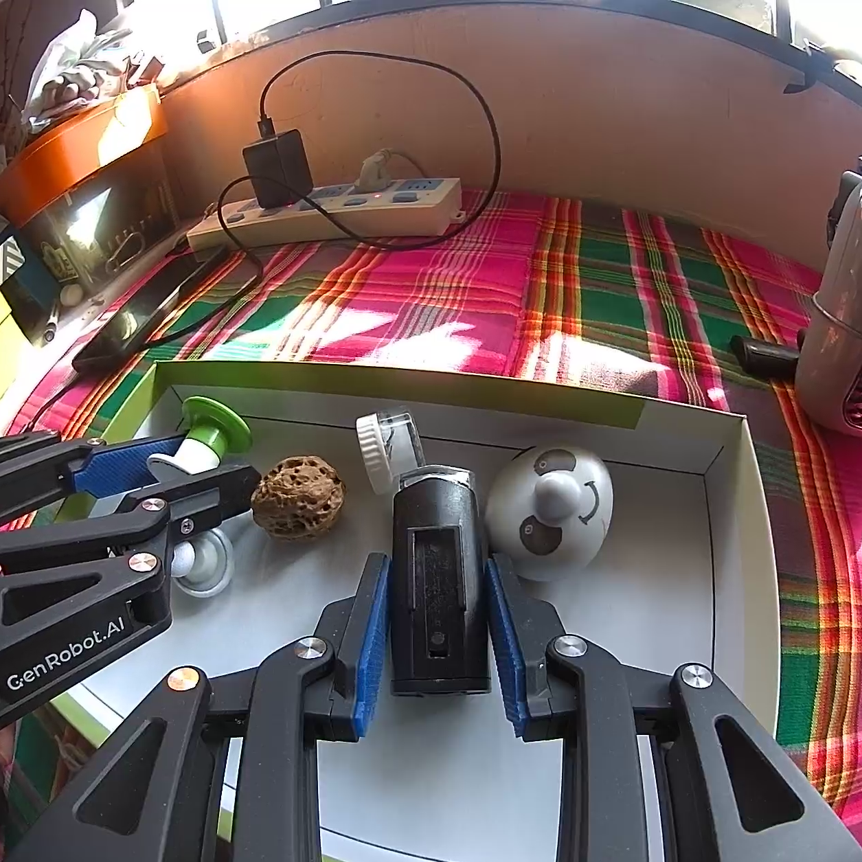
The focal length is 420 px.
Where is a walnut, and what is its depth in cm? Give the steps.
Position in the image: (297, 500)
Endpoints: (268, 472), (331, 526)
Size in the image = √((331 - 268)² + (526 - 472)²) = 83 px
Physical size ≈ 2.7 cm
Distance = focal length × physical size / size in the image = 420 × 2.7 / 83 = 13.7 cm
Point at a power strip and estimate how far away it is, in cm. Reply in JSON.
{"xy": [411, 206], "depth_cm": 26.0}
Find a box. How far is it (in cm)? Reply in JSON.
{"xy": [438, 798], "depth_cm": 9.1}
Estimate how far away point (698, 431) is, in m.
0.122
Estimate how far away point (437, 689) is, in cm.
9.4
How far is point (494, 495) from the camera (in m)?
0.128
